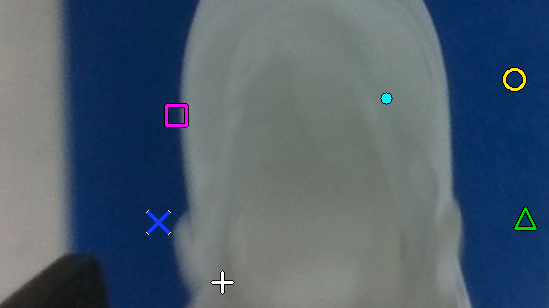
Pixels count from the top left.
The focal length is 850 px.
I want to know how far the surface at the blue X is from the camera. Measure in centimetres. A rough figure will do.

18 centimeters

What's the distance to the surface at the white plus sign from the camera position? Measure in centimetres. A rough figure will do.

17 centimeters

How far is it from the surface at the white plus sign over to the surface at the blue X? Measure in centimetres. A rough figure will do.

2 centimeters

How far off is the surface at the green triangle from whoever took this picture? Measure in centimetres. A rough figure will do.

17 centimeters

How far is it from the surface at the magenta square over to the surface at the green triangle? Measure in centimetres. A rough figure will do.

7 centimeters

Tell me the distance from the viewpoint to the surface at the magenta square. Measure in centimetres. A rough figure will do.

17 centimeters

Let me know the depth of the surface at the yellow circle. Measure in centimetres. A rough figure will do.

16 centimeters

